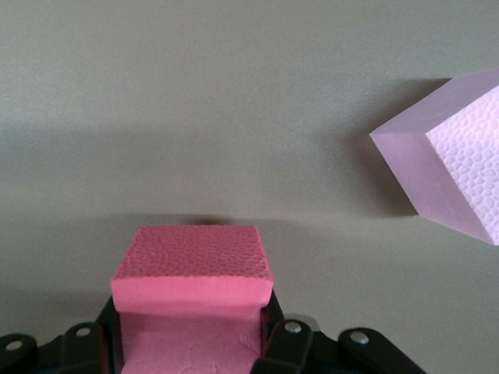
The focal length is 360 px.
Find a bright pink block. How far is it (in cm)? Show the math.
Pixel: (192, 285)
Endpoints: (115, 305), (264, 305)
Size in the image = 264 - 115 = 149 px
Actual size ≈ 5.4 cm
Distance = focal length × actual size / size in the image = 360 × 5.4 / 149 = 13.0 cm
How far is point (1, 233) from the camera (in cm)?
22.2
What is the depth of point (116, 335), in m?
0.123
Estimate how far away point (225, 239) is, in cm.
16.0
